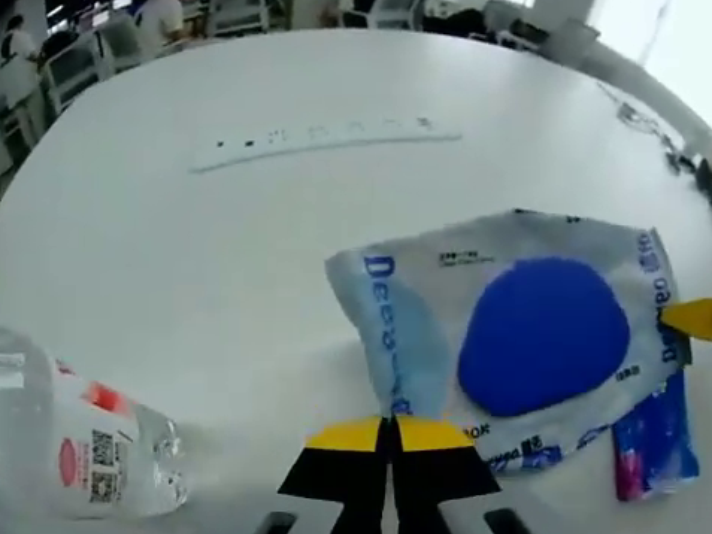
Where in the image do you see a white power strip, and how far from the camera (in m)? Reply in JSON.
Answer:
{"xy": [318, 142], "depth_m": 0.305}

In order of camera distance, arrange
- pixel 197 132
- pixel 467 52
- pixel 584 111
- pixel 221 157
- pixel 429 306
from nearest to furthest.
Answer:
pixel 429 306
pixel 221 157
pixel 197 132
pixel 584 111
pixel 467 52

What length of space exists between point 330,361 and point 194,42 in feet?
8.184

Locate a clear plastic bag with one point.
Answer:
(542,251)

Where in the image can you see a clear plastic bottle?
(50, 437)

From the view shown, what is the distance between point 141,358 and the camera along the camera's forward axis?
16.7 cm

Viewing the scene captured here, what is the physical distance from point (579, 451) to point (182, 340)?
0.268 meters

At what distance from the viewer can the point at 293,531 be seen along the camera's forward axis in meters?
0.048

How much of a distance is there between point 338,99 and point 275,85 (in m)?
0.109

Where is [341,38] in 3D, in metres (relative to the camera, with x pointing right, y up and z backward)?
(-0.045, 0.526, -0.588)

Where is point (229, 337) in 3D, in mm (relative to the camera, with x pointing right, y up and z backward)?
(-79, -43, -182)

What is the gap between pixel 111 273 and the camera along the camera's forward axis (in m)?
0.202

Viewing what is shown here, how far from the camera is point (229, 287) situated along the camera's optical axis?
0.202 m

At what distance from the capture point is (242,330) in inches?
7.27

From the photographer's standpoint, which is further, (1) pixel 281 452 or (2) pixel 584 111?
(2) pixel 584 111

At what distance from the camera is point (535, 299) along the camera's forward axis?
139mm

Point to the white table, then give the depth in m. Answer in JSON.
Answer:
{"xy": [244, 260], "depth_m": 0.215}

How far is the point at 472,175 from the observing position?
0.290 meters

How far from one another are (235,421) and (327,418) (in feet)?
0.174

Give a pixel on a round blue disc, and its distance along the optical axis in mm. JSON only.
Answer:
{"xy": [542, 336], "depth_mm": 136}

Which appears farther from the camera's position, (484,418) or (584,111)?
(584,111)

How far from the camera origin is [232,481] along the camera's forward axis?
0.433ft
